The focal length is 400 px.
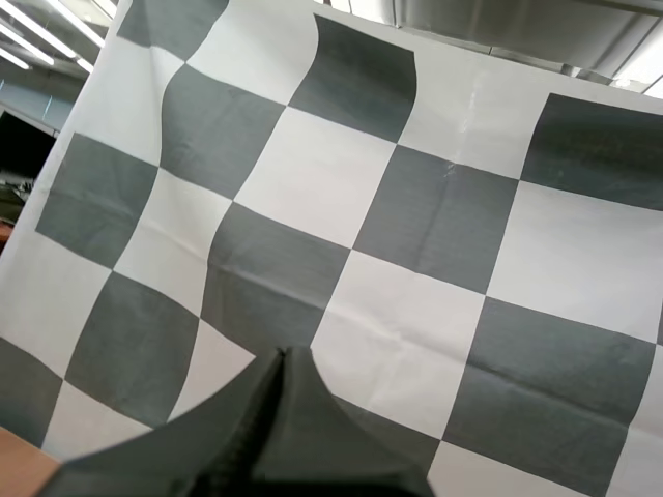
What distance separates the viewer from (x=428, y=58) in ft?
1.675

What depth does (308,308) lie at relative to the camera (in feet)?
1.470

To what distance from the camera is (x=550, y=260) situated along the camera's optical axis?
0.423 metres

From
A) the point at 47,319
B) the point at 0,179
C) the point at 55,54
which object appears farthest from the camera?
the point at 55,54

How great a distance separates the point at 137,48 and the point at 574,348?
677mm

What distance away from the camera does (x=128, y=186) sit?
558 mm

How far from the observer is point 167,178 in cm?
54.0

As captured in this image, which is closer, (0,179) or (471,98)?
(471,98)

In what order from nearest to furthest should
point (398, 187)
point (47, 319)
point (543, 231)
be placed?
point (543, 231) < point (398, 187) < point (47, 319)

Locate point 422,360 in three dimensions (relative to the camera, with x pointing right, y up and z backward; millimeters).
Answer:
(91, -112, -412)

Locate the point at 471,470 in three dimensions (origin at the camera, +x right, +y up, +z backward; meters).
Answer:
(0.135, -0.214, -0.389)

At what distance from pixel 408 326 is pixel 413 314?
15mm

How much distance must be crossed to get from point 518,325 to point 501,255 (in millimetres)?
78

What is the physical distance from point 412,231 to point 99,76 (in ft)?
1.693

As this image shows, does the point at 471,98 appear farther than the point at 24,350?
No

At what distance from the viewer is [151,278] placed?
526 mm

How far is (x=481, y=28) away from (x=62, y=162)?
8.510ft

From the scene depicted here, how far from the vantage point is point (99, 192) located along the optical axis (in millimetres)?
564

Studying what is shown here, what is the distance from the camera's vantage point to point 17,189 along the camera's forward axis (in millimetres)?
2518

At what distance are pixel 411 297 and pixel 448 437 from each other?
0.470 feet

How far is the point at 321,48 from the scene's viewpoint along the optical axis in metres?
0.543

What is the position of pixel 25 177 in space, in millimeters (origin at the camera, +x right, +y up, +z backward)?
(-2139, 519, -2754)
